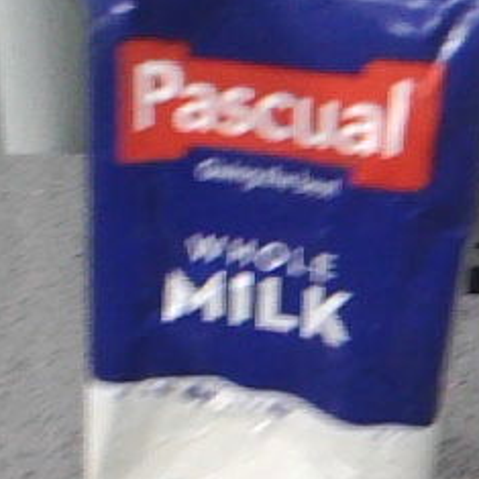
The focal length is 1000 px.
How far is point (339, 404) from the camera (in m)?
0.193
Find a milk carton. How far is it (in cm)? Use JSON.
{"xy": [292, 76], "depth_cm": 16.5}
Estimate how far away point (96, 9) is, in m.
0.168
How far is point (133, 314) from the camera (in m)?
0.195
